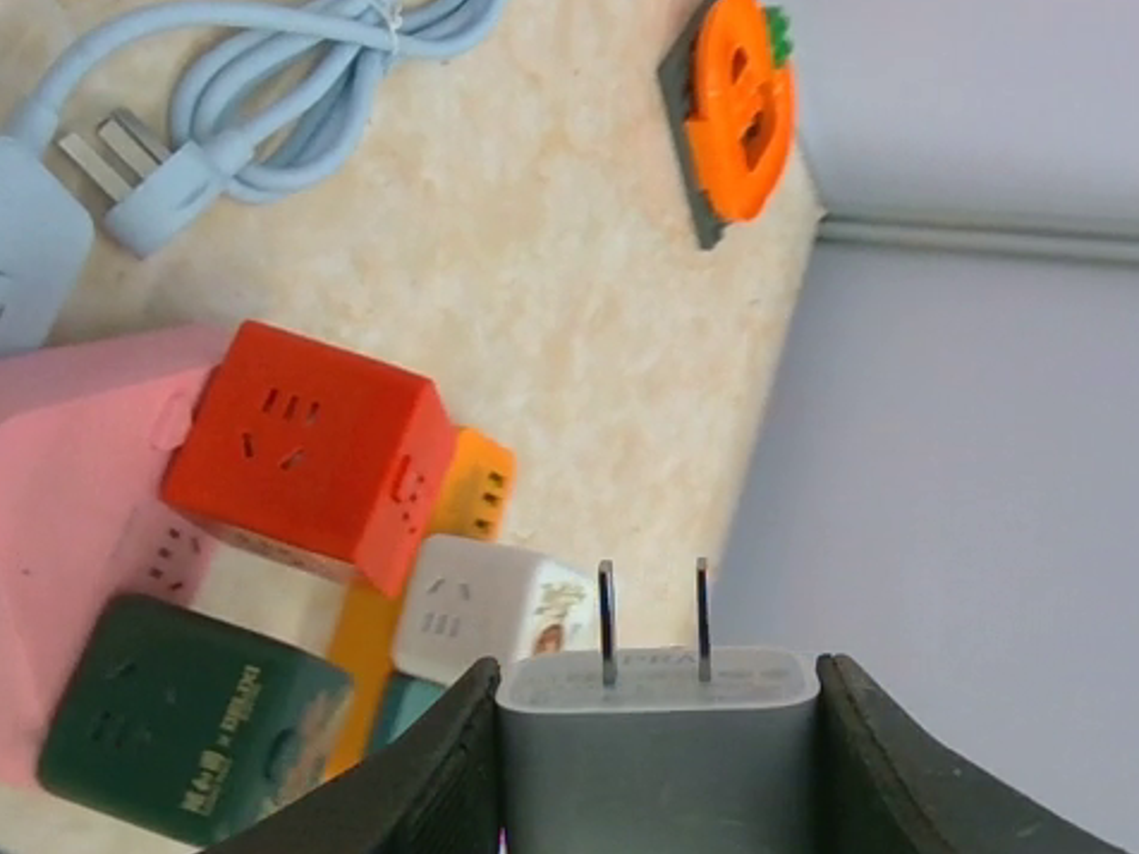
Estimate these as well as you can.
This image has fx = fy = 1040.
* **the green cube @ x=197, y=718 breadth:** 6.8 cm
* **farther of the pink socket block and the plug @ x=661, y=848:** The pink socket block
* **the white cube @ x=498, y=604 vs the green cube @ x=197, y=718 closest:** The green cube
